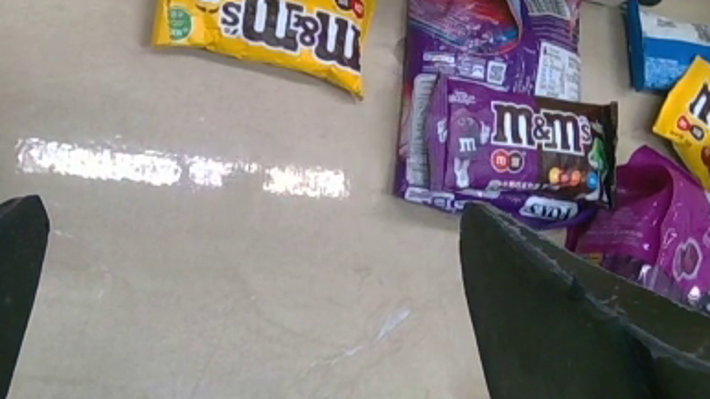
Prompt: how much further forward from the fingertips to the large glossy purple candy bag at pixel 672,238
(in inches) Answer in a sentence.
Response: The forward distance from the fingertips along the approach axis to the large glossy purple candy bag at pixel 672,238 is 4.7in.

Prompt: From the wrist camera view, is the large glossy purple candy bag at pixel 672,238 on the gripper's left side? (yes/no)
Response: No

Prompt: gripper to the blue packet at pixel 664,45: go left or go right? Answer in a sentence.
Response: From the hand's current position, the blue packet at pixel 664,45 is to the right.

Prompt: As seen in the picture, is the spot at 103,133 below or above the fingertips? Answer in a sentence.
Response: In the picture, the spot at 103,133 is above the fingertips.

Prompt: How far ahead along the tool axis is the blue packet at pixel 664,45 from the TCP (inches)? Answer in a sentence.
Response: Projected onto the approach axis, the distance from the fingertips to the blue packet at pixel 664,45 comes to 10.5in.

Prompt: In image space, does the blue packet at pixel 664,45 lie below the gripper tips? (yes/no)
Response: No.

